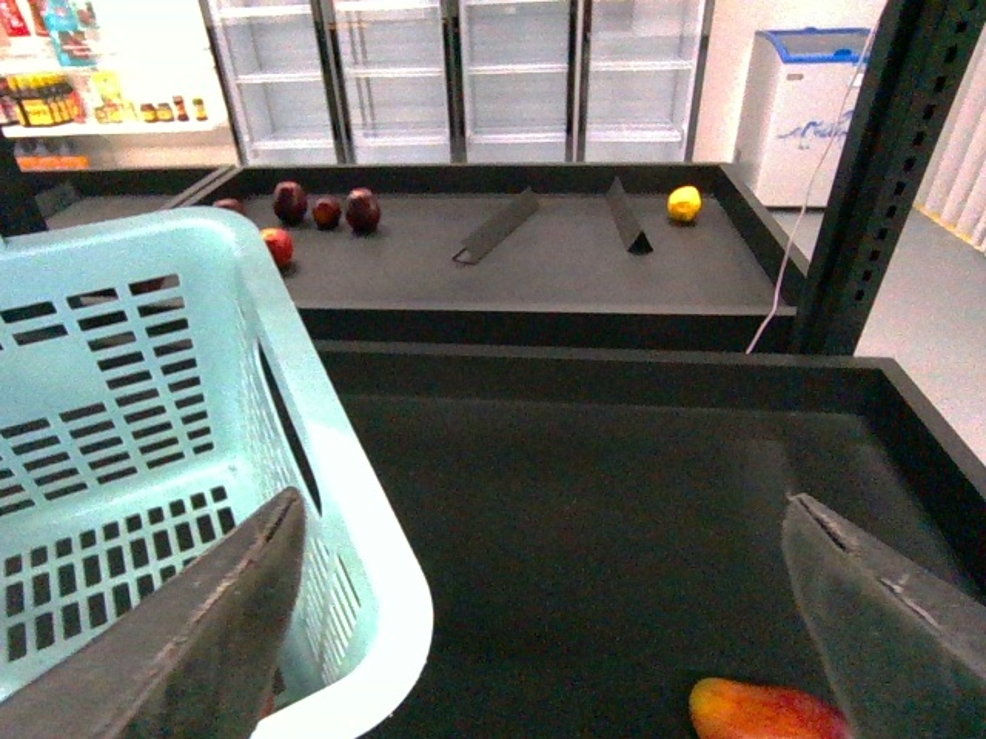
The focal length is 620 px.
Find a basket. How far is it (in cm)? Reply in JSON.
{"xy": [154, 430], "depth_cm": 40.5}
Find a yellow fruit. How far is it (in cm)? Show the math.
Pixel: (683, 202)
Endpoints: (684, 185), (684, 225)
Size in the image = 225 − 185 = 40 px
Actual size ≈ 8.6 cm
Depth = focal length × actual size / size in the image = 620 × 8.6 / 40 = 133.3 cm
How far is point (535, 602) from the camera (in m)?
0.554
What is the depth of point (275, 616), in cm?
8.7
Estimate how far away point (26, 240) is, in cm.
30.8
